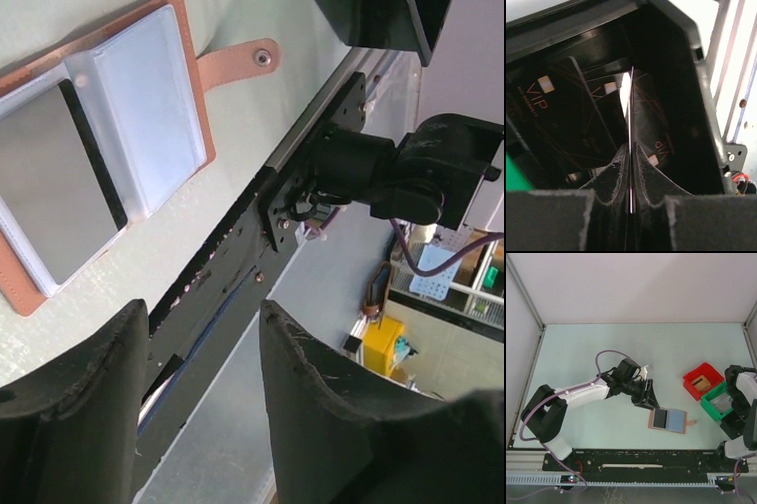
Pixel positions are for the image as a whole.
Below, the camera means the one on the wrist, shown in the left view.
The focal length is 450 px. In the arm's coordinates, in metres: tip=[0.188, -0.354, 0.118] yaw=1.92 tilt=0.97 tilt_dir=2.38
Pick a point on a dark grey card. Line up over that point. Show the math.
Dark grey card: at (38, 189)
Going straight down, the gripper lands at: (25, 228)
Offset right in the picture ≈ 0.009 m
Offset up in the picture ≈ 0.016 m
Picture right, in the arm's axes = (cos(yaw), sin(yaw)) = (cos(1.92), sin(1.92)) = (-0.342, 0.940)
Picture up, in the arm's axes = (-sin(yaw), cos(yaw)) = (-0.940, -0.342)
Move = offset right × picture right + offset up × picture up = 0.009 × (-0.342, 0.940) + 0.016 × (-0.940, -0.342) = (-0.018, 0.003) m
Goal = tip + move = (0.188, -0.354) + (-0.018, 0.003) = (0.170, -0.351) m
Length of the move = √((-0.018)² + 0.003²) = 0.018 m
Lined up before the move (within 0.02 m)? 0.018 < 0.02, so yes
